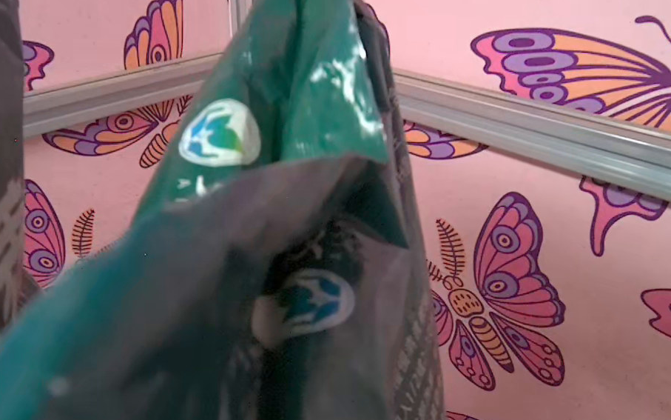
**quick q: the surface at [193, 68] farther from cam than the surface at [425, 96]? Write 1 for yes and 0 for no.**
1

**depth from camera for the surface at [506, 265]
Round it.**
Approx. 47 centimetres

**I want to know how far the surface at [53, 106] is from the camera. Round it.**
Approx. 44 centimetres

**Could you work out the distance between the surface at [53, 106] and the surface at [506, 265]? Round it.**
Approx. 43 centimetres

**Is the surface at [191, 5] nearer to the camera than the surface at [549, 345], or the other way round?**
The surface at [549, 345]

